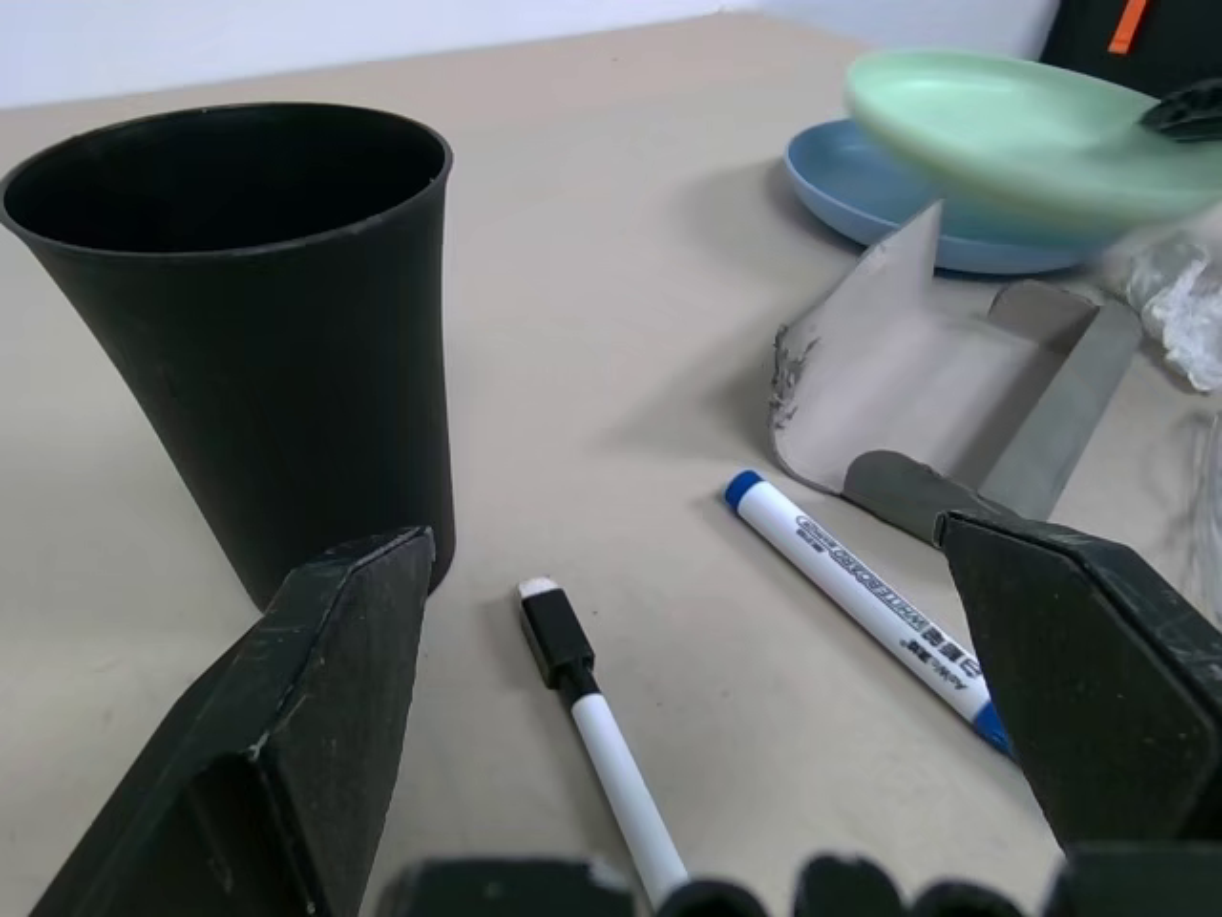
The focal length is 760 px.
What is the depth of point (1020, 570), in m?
0.09
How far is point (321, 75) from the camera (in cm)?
50.7
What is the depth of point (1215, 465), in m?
0.24
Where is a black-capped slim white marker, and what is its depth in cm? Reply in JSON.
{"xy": [554, 631], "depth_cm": 17.3}
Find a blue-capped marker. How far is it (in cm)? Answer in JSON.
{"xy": [846, 581], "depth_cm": 18.8}
